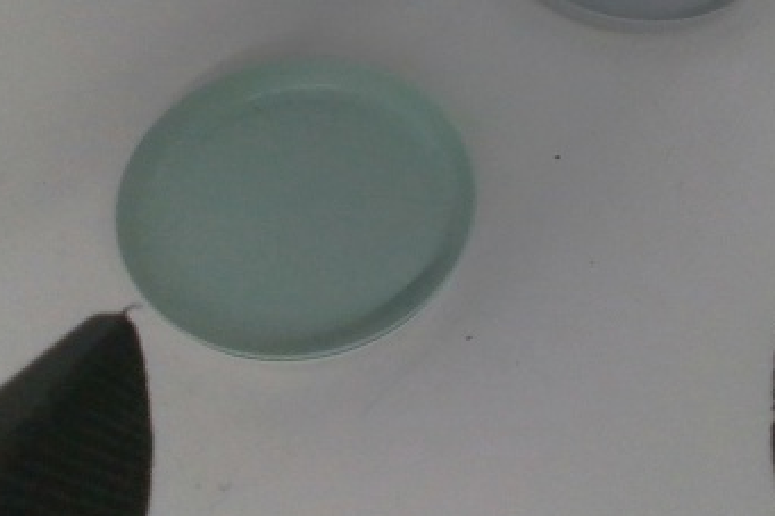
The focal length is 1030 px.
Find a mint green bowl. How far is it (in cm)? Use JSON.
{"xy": [294, 207], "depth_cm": 57.0}
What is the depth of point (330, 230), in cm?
56.0
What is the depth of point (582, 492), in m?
0.48
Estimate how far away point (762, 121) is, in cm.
60.2
